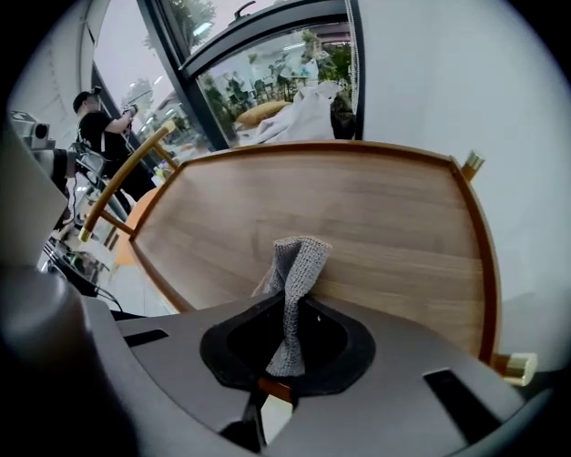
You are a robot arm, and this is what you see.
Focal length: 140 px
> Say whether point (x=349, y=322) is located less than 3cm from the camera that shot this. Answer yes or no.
no
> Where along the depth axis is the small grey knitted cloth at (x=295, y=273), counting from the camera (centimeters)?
About 9.9cm from the camera.
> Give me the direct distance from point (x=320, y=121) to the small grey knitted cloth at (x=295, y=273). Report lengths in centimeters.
39.7cm
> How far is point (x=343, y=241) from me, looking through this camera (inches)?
It's about 4.8in away.
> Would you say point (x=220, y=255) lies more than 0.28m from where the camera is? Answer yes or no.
no
